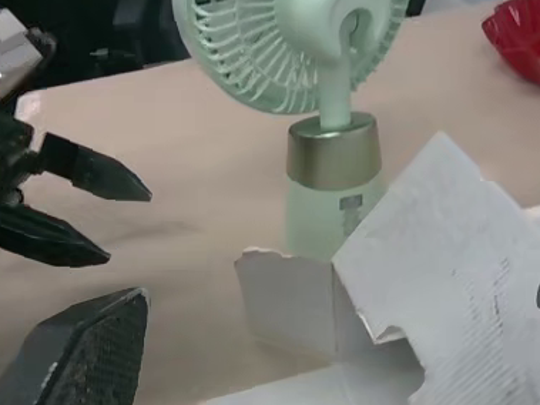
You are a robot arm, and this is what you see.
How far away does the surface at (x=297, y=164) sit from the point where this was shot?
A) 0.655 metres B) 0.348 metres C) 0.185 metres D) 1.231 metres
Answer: B) 0.348 metres
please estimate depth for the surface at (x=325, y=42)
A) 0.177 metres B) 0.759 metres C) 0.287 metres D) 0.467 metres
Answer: C) 0.287 metres
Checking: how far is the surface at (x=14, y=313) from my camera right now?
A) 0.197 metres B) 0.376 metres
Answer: B) 0.376 metres
